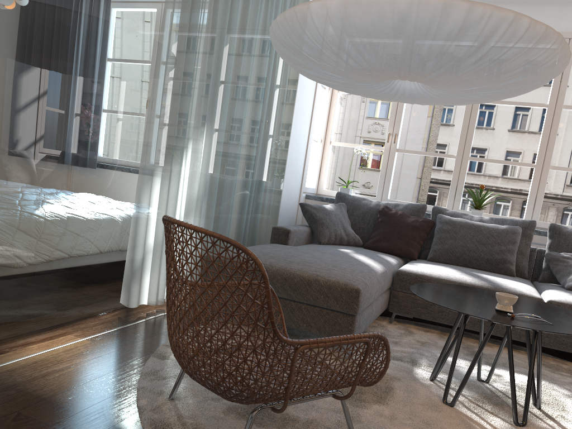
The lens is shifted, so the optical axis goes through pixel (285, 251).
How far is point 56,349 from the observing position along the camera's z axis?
2214 mm

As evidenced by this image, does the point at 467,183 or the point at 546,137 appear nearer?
the point at 546,137

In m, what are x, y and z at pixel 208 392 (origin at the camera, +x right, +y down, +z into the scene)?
(-0.31, 0.56, 1.97)

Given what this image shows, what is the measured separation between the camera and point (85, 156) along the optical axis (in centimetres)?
218

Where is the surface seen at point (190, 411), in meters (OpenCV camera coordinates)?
(-0.35, 0.58, 1.80)

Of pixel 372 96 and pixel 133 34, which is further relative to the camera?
pixel 372 96

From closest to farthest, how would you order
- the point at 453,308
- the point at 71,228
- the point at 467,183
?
the point at 453,308 → the point at 71,228 → the point at 467,183

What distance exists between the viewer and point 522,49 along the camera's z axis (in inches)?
78.3

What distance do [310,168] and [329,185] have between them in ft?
96.7

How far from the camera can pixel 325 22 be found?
206cm

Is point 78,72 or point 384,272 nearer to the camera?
point 78,72

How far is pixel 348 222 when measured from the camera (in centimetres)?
430

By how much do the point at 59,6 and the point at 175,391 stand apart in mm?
1551

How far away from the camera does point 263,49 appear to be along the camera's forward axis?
11.6 feet

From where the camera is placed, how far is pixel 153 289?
2.83 m

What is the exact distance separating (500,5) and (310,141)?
2.09 meters

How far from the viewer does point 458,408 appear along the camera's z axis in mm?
2189

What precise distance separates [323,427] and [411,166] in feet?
198

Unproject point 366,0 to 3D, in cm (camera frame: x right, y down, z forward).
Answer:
(31, -96, 190)

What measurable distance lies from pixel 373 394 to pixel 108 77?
6.06ft

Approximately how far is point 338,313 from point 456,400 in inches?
28.6

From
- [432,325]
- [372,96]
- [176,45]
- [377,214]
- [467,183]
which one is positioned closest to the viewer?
[176,45]

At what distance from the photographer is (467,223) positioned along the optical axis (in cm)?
399
